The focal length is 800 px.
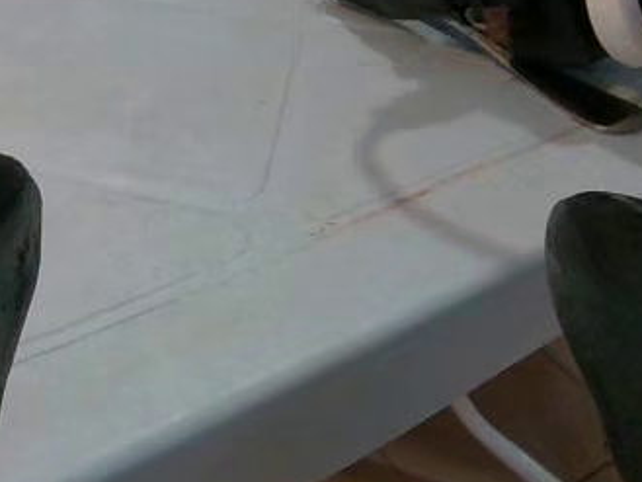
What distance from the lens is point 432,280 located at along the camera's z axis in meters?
0.186

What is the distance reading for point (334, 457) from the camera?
19.2cm

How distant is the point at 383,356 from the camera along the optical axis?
18.1cm

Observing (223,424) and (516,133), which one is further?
(516,133)

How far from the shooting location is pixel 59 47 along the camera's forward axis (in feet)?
0.891

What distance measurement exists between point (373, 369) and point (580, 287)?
0.298 ft

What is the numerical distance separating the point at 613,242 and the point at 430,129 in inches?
5.70

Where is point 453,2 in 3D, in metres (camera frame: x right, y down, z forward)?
(0.042, -0.076, 0.250)

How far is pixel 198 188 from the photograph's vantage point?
21.0 cm

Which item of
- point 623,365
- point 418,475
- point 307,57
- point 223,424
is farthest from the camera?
point 418,475

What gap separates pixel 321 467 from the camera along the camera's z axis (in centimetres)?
19.1

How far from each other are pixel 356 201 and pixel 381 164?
0.060ft

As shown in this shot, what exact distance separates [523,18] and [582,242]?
16.6cm

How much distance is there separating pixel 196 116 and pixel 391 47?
7.5 centimetres

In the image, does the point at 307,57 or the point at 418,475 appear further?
the point at 418,475

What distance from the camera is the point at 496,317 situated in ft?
0.657

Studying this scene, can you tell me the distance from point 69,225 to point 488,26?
0.148 m

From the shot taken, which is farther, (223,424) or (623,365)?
(223,424)

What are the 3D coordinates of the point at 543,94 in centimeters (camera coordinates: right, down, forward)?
(6.8, -4.5, 24.6)

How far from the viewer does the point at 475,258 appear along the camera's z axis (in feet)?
0.631

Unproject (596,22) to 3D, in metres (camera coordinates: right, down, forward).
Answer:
(0.078, -0.063, 0.228)

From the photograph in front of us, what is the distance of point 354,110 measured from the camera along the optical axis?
24.0cm

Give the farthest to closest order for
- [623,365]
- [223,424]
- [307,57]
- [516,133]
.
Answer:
1. [307,57]
2. [516,133]
3. [223,424]
4. [623,365]
